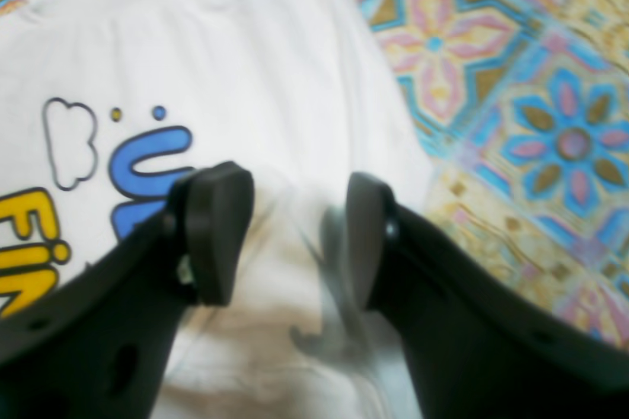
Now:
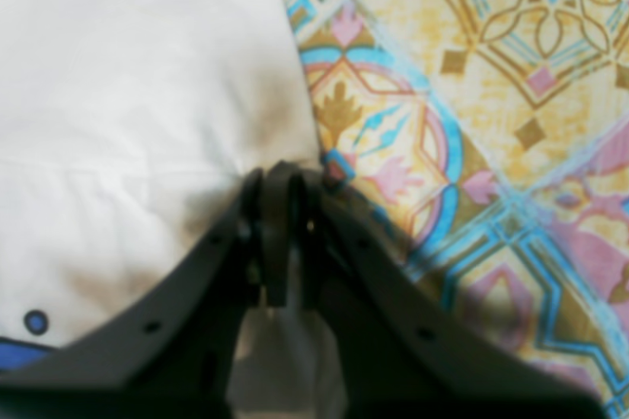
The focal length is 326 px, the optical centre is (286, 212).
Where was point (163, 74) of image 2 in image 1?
out of view
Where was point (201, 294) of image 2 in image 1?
on the gripper
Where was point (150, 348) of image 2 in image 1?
on the gripper
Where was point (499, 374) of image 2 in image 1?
on the gripper
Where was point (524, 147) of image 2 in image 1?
out of view
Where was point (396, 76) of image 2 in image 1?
out of view
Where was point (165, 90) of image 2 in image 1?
out of view
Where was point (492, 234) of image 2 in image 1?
out of view
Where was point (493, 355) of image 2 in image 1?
on the gripper
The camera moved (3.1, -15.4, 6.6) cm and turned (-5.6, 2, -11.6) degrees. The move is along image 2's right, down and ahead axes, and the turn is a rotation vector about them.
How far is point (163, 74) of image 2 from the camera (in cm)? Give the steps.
In image 1: out of view, so can't triangulate
Estimated depth: about 12.0 cm
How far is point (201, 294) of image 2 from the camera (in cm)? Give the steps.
In image 1: it moves with the camera, so can't triangulate
Estimated depth: about 6.5 cm
